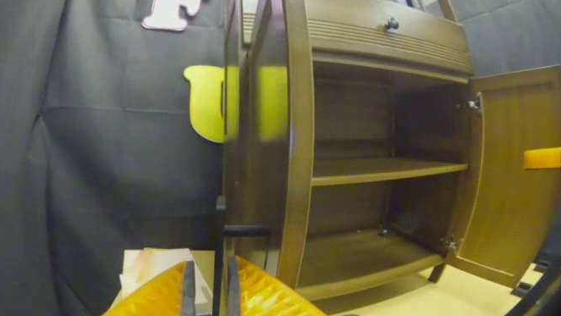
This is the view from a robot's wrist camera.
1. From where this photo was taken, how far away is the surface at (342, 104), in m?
The estimated depth of the surface at (342, 104) from the camera is 0.824 metres.
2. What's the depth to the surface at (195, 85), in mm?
The surface at (195, 85) sits 853 millimetres from the camera.
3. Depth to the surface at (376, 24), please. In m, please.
The camera is separated from the surface at (376, 24) by 0.444 metres.
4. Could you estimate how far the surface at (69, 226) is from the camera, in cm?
The camera sees the surface at (69, 226) at a depth of 63.7 centimetres.
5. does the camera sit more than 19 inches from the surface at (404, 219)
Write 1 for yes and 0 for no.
1
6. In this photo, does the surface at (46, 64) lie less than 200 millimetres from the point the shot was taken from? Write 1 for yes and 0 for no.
0
